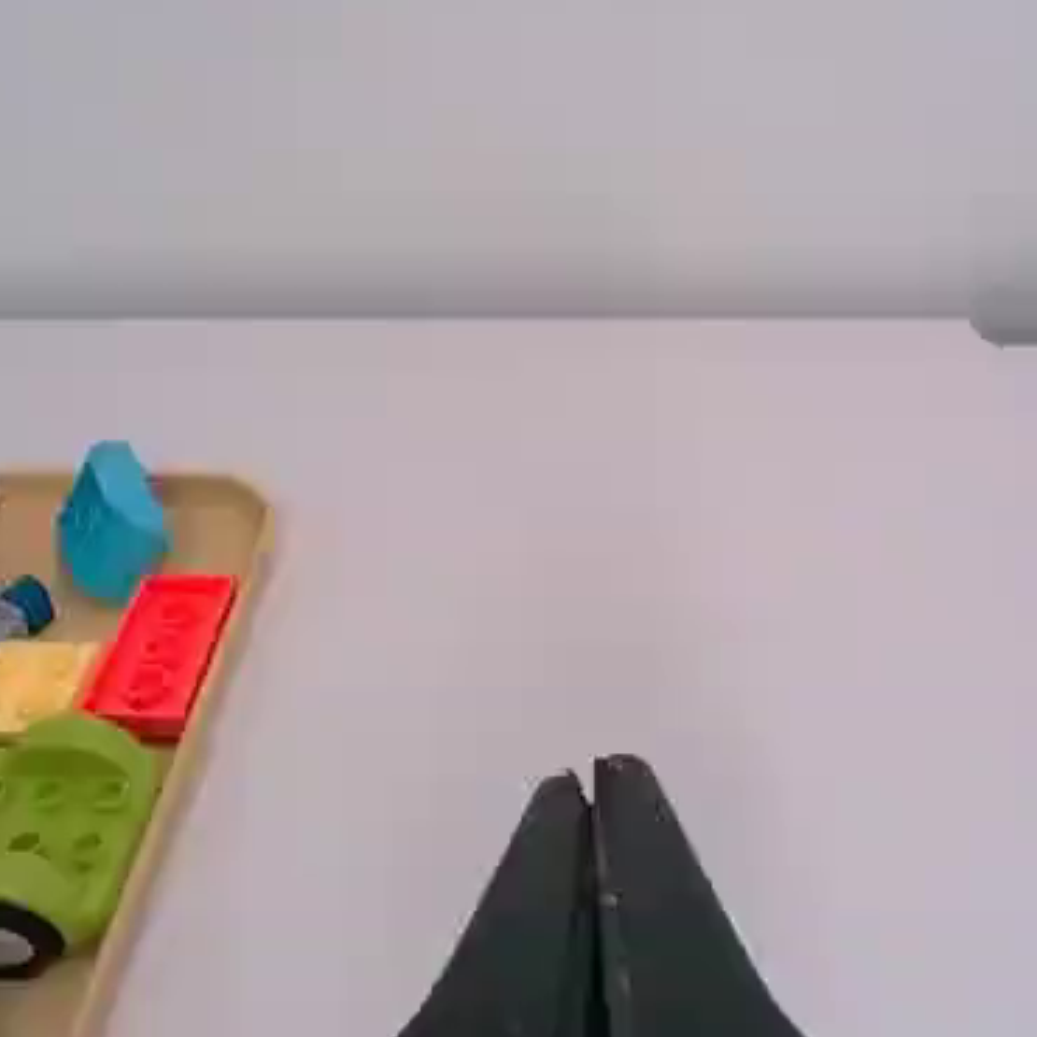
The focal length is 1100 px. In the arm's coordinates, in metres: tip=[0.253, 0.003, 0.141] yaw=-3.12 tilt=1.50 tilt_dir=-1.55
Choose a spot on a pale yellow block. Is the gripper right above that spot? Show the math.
Pale yellow block: at (23, 690)
Spot straight below the gripper: below the picture
Gap right in the picture: about -0.167 m
Gap up in the picture: about 0.173 m
Picture right, in the arm's axes = (cos(yaw), sin(yaw)) = (cos(-3.12), sin(-3.12)) = (-1.000, -0.022)
Picture up, in the arm's axes = (-sin(yaw), cos(yaw)) = (0.022, -1.000)
Move = gap right * picture right + gap up * picture up = -0.167 * (-1.000, -0.022) + 0.173 * (0.022, -1.000) = (0.171, -0.169) m
Target = tip + move = (0.253, 0.003) + (0.171, -0.169) = (0.424, -0.166) m
Length of the move = sqrt(0.171^2 + (-0.169)^2) = 0.240 m
Lined up (within 0.02 m)? 0.240 >= 0.02, so no
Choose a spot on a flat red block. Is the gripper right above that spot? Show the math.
Flat red block: at (166, 654)
Spot straight below the gripper: below the picture
Gap right in the picture: about -0.133 m
Gap up in the picture: about 0.195 m
Picture right, in the arm's axes = (cos(yaw), sin(yaw)) = (cos(-3.12), sin(-3.12)) = (-1.000, -0.022)
Picture up, in the arm's axes = (-sin(yaw), cos(yaw)) = (0.022, -1.000)
Move = gap right * picture right + gap up * picture up = -0.133 * (-1.000, -0.022) + 0.195 * (0.022, -1.000) = (0.137, -0.192) m
Target = tip + move = (0.253, 0.003) + (0.137, -0.192) = (0.390, -0.189) m
Length of the move = sqrt(0.137^2 + (-0.192)^2) = 0.236 m
Lined up (within 0.02 m)? 0.236 >= 0.02, so no
